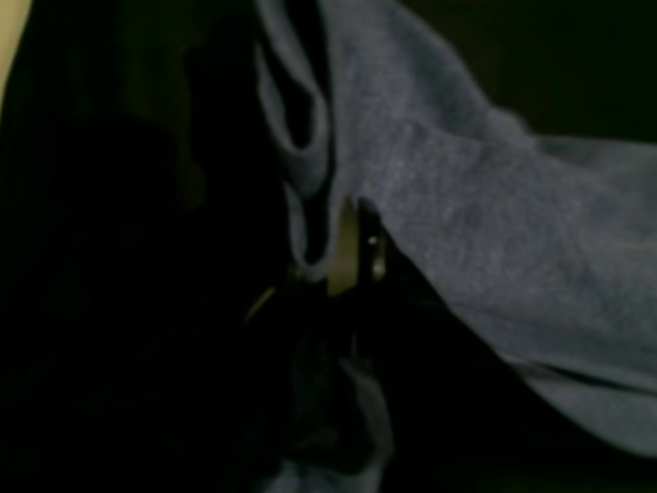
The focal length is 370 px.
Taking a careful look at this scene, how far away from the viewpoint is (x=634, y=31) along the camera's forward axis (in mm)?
199

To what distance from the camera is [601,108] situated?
0.613ft

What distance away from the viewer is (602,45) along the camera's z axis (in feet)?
0.638

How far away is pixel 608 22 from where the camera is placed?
197mm

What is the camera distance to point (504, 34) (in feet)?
0.600
